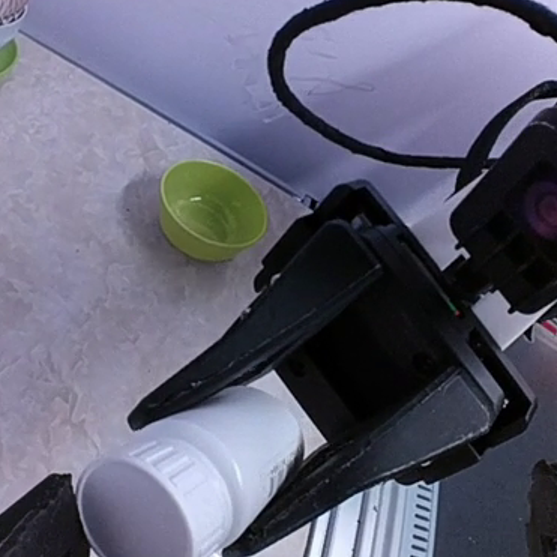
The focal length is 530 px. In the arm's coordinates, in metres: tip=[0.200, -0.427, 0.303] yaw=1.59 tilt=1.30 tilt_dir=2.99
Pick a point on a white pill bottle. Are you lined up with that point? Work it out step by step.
White pill bottle: pixel (165, 500)
Where the gripper would land if lowered straight down: (257, 529)
Offset right in the image ≈ -0.027 m
Offset up in the image ≈ -0.002 m
Image right, in the arm's axes = (cos(yaw), sin(yaw)) = (cos(1.59), sin(1.59)) = (-0.019, 1.000)
Image up, in the arm's axes = (-sin(yaw), cos(yaw)) = (-1.000, -0.019)
Move = offset right × image right + offset up × image up = -0.027 × (-0.019, 1.000) + (-0.002) × (-1.000, -0.019) = (0.003, -0.027) m
New position = tip + move = (0.200, -0.427) + (0.003, -0.027) = (0.203, -0.454) m
Distance to move = √(0.003² + (-0.027)²) = 0.027 m
Lined up (within 0.02 m)? 0.027 ≥ 0.02, so no
